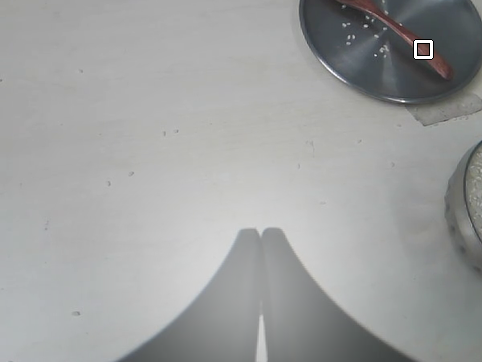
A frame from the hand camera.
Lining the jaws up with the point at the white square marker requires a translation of 17.4 centimeters right and 2.7 centimeters up.
